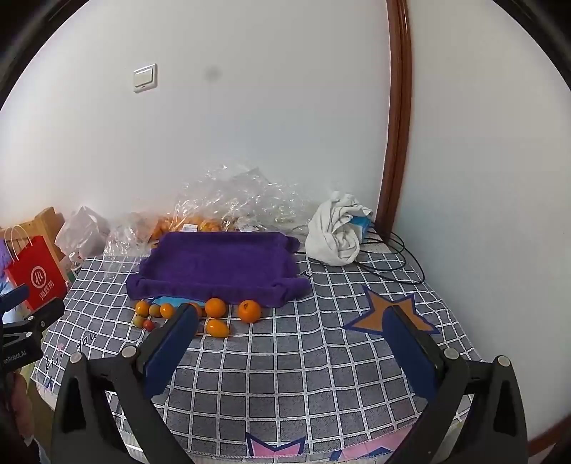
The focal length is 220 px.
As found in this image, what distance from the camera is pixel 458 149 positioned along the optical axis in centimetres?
36.9

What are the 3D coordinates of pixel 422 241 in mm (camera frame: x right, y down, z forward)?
(381, -5, 552)

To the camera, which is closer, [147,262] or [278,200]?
[147,262]

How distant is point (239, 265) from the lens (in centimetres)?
51.1

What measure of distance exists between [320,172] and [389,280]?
0.394 m

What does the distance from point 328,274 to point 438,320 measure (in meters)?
0.271

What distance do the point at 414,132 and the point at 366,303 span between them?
517mm

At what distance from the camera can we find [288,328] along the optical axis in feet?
1.210

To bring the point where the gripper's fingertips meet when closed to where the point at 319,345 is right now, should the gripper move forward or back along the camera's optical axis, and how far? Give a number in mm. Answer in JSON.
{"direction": "forward", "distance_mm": 205}

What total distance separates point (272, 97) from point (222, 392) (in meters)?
0.698

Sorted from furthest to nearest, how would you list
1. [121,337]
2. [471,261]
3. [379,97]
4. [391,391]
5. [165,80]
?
[379,97], [165,80], [471,261], [121,337], [391,391]

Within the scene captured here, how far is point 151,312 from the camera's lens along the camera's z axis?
1.169 feet

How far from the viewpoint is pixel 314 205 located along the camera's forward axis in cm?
65.5

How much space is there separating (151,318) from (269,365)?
25.5 centimetres

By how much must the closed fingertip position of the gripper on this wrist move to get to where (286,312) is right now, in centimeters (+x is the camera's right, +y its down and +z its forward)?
(-0.9, 9.3, 27.2)

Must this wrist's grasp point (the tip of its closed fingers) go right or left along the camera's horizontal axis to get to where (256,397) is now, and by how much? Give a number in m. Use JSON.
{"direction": "left", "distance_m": 0.050}

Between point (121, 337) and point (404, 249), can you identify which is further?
point (404, 249)

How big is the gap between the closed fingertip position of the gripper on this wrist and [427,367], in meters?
0.085

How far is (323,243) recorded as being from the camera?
50.0 cm

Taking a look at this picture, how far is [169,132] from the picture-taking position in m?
0.545

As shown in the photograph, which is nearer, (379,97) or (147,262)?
(147,262)

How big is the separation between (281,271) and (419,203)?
1.459 feet

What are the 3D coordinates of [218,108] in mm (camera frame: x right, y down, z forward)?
(-209, -394, 532)

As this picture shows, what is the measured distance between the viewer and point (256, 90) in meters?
0.518

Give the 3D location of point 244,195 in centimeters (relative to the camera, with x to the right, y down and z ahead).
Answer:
(-13.8, -14.5, 64.4)

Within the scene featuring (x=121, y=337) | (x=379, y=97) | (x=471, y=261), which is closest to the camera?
(x=121, y=337)

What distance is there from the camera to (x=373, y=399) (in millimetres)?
247
